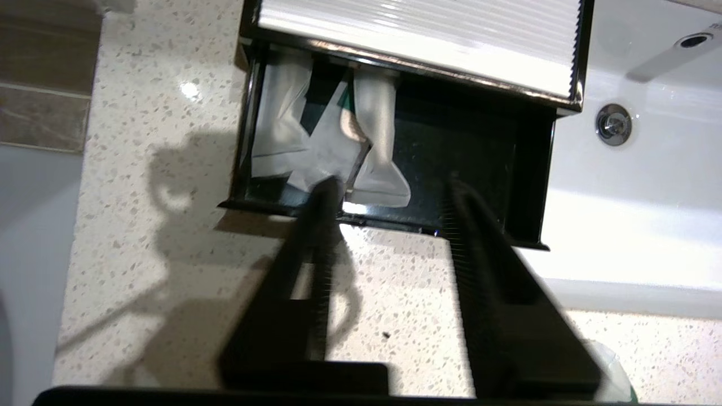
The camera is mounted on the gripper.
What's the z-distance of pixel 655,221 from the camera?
0.501m
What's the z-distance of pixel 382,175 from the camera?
0.250m
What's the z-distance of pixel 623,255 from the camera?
0.480m
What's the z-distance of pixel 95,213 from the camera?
0.245m
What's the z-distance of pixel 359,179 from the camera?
0.251m
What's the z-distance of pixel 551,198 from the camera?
0.475m
